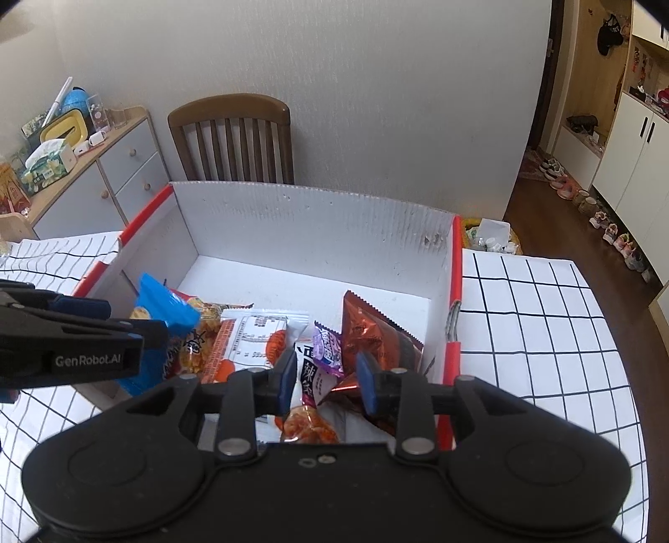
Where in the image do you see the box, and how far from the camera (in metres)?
(313,225), 0.278 metres

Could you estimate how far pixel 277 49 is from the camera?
69.3cm

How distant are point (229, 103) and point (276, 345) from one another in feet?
2.83

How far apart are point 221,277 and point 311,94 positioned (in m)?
0.74

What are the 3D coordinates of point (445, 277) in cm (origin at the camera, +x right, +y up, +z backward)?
(8.8, 0.5, -22.2)

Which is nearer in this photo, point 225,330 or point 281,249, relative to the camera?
point 225,330

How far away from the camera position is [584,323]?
27.2cm

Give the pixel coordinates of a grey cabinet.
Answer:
[117, 175]

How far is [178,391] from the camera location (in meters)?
0.08

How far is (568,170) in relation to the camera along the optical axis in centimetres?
186.8

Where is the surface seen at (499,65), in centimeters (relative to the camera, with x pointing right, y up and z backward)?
(51.0, 65.3, -64.9)

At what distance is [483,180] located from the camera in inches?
38.39

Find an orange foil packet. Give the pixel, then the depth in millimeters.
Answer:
(376, 330), 220 millimeters

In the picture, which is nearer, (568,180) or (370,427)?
(370,427)

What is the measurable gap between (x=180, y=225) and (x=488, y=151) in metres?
0.99

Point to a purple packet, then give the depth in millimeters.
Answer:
(328,351), 227 millimeters

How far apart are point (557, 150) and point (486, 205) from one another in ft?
6.13

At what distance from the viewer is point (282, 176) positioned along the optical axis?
93.5 centimetres

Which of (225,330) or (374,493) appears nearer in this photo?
(374,493)

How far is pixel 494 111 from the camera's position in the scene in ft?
2.53

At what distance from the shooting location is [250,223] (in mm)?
297
